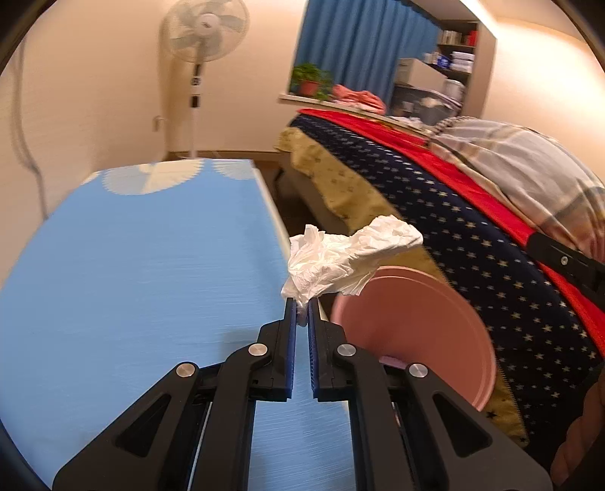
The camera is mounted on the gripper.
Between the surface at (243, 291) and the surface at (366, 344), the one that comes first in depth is the surface at (243, 291).
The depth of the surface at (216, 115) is 1240 millimeters.
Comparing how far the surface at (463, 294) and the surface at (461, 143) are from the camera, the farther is the surface at (461, 143).
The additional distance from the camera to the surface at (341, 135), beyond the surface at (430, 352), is 288 millimeters.
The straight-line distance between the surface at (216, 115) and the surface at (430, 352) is 1573 millimeters.
